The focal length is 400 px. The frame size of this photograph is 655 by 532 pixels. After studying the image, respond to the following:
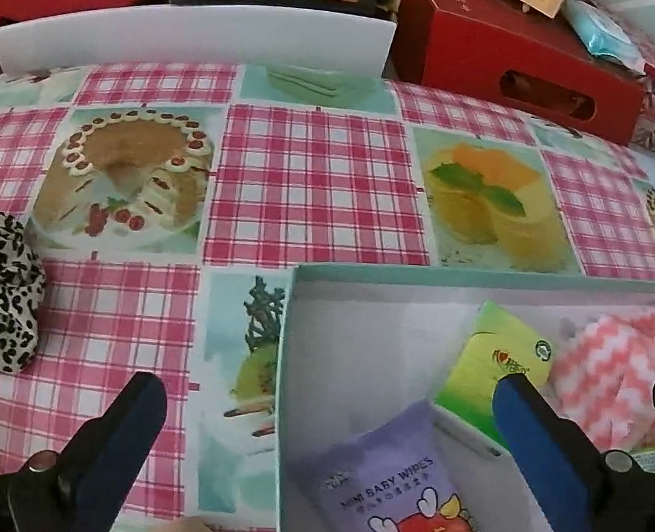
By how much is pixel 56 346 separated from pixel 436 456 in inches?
7.15

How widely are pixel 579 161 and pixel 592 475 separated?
32.1cm

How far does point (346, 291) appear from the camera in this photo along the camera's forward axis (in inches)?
7.52

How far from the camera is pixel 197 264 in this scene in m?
0.20

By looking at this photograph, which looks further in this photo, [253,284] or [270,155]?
[270,155]

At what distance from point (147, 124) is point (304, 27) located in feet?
0.52

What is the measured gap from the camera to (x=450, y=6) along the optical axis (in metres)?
0.34

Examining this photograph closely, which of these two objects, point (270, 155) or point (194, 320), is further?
point (270, 155)

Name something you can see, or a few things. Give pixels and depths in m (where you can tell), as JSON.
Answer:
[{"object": "red dragon cartoon", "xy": [411, 521], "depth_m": 0.134}, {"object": "shallow teal-rimmed white box", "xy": [285, 336]}, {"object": "pink-check cake-print cloth", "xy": [315, 167], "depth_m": 0.241}]

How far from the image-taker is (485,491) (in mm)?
158

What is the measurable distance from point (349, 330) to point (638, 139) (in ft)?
2.12

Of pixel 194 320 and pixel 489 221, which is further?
pixel 489 221

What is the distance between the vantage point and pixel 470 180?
0.26 metres

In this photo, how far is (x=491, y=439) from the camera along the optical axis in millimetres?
151

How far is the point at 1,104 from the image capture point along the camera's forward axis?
227mm

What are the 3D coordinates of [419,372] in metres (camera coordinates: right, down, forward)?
(0.044, 0.051, 0.185)

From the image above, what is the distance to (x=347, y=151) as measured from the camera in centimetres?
25.1

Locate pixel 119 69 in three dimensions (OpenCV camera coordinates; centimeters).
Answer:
(-16.3, -15.3, 25.8)
